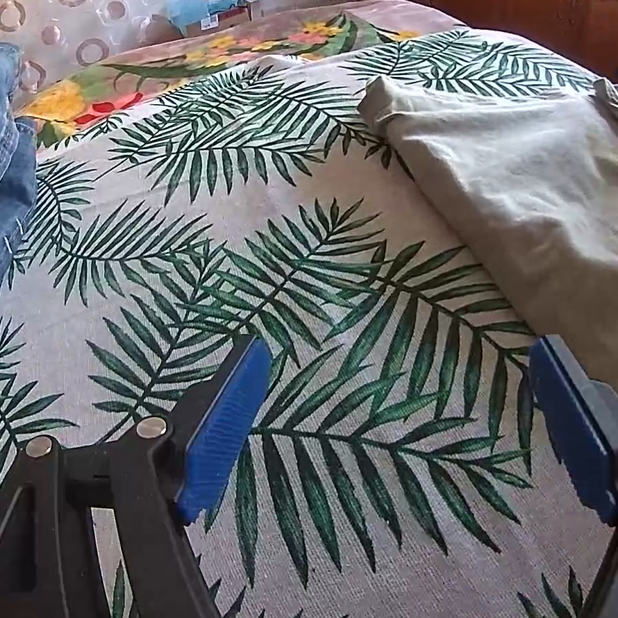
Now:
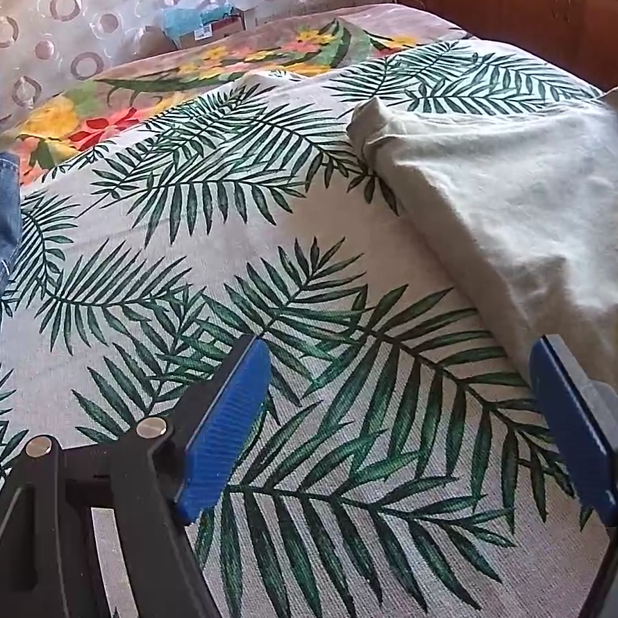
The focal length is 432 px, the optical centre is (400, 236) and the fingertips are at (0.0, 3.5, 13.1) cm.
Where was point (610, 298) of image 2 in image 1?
[608, 258]
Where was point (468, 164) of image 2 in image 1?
[471, 138]
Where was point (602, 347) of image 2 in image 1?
[603, 305]
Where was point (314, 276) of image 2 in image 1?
[334, 232]
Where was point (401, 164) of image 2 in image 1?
[408, 139]
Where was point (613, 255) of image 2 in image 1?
[609, 221]
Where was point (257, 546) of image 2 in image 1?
[275, 488]
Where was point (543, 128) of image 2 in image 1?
[545, 108]
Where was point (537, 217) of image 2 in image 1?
[536, 186]
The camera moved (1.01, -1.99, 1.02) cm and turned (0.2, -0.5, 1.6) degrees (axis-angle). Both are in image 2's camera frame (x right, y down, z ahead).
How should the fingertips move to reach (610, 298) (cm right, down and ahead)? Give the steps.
Match in image 1: (608, 258)
Lens distortion: too large to triangulate
Depth ≈ 15.5 cm
Right of the camera ≈ 8.3 cm
Down from the camera ≈ 2.5 cm
From the fingertips = (right, down, depth) - fingertips = (8.3, 2.5, 15.5) - (0.0, 3.5, 13.1) = (8.3, -1.0, 2.4) cm
Between the fingers? no
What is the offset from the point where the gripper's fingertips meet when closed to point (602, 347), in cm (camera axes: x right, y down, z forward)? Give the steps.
Match in image 1: (603, 305)
Lens distortion: too large to triangulate
Depth ≈ 14.4 cm
Right of the camera ≈ 7.5 cm
Down from the camera ≈ 4.1 cm
From the fingertips = (right, down, depth) - fingertips = (7.5, 4.1, 14.4) - (0.0, 3.5, 13.1) = (7.5, 0.6, 1.3) cm
Between the fingers? no
